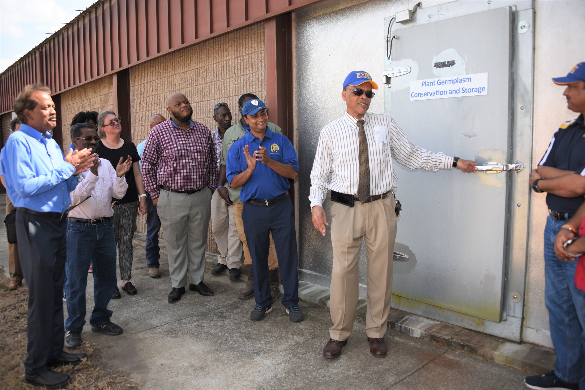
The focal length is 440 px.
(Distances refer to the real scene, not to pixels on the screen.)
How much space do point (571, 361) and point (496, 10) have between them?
2490 millimetres

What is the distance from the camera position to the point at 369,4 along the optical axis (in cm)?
429

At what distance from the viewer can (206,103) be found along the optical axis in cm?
641

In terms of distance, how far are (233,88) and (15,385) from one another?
4.08 meters

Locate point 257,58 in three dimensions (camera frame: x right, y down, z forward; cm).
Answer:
(-44, -170, 543)

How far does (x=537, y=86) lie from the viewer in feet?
10.6

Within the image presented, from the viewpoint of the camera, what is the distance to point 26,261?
3150 millimetres

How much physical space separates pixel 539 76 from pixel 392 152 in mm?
1202

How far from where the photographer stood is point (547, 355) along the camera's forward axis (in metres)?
3.19

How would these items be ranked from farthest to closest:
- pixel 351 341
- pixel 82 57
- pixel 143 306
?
pixel 82 57 > pixel 143 306 > pixel 351 341

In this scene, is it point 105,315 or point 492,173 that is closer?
point 492,173

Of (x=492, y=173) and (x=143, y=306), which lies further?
(x=143, y=306)

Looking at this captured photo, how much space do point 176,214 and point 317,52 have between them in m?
2.37

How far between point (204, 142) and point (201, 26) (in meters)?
2.10

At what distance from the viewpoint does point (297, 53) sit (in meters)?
5.11

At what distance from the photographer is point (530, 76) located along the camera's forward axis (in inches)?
127

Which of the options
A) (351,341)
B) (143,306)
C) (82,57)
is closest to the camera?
(351,341)

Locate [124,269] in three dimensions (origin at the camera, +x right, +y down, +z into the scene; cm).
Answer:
(-199, 88, 519)

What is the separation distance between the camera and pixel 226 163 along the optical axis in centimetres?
468

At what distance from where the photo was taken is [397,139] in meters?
3.60

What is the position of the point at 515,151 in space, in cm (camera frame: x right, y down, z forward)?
(171, -33, 336)

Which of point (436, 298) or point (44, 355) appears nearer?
point (44, 355)

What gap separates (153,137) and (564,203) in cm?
387
